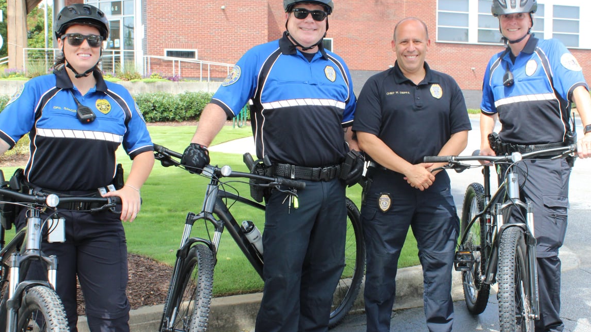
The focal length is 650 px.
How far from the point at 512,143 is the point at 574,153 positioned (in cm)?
53

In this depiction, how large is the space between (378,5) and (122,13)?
13279 millimetres

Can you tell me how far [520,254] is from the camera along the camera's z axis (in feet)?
12.3

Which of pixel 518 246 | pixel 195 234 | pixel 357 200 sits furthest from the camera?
pixel 357 200

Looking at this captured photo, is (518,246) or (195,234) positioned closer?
(518,246)

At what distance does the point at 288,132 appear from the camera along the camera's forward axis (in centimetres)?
388

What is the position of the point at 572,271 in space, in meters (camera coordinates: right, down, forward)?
(2.67, 1.02, 6.18)

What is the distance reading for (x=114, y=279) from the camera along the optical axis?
3377mm

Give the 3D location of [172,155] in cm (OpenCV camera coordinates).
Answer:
(-69, -6, 366)

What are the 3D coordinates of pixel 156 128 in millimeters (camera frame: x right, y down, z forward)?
(-4318, -1169, 20274)

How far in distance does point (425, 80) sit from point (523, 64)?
727mm

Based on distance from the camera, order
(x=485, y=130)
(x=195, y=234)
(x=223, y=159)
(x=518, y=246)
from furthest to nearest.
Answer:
1. (x=223, y=159)
2. (x=195, y=234)
3. (x=485, y=130)
4. (x=518, y=246)

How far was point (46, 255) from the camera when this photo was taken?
10.8 ft

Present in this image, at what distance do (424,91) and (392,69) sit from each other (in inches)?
11.6

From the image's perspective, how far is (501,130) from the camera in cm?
453

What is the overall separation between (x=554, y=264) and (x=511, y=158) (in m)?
0.81

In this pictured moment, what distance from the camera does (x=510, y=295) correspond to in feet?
11.7

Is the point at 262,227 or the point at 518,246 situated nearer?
the point at 518,246

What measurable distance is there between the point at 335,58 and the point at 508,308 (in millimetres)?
1859

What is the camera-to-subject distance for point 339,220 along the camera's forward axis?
412cm

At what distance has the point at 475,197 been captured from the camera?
5.09 meters

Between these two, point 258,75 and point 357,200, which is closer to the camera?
point 258,75

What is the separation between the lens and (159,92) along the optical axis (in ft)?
77.5
